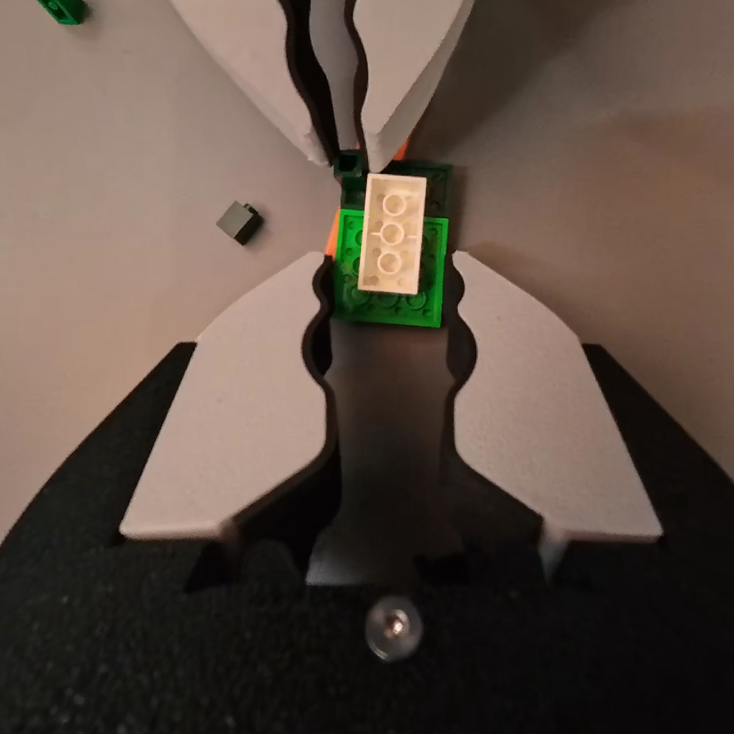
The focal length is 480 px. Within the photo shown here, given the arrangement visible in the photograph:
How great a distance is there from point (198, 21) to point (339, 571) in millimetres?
139

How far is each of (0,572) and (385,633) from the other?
0.152 ft

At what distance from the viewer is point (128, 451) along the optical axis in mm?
77

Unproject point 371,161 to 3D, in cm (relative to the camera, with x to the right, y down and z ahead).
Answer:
(0.1, -5.6, 12.3)

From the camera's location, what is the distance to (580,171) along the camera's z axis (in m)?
0.143

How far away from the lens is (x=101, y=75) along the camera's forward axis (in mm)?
163

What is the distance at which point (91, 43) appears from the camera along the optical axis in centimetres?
16.4

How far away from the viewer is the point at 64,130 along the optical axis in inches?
6.40

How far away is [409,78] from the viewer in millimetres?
96

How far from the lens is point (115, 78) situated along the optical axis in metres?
0.162

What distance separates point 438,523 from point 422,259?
74 millimetres

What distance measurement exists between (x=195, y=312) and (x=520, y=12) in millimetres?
150

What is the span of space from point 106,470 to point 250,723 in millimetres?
41

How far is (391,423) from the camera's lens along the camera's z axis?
5.69 inches

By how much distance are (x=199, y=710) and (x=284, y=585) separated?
0.014m

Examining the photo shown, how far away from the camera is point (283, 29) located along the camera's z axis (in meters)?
0.090

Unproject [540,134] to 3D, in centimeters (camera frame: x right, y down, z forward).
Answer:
(5.7, -7.6, 14.5)

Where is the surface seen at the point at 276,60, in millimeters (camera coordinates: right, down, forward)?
(-19, -66, 96)
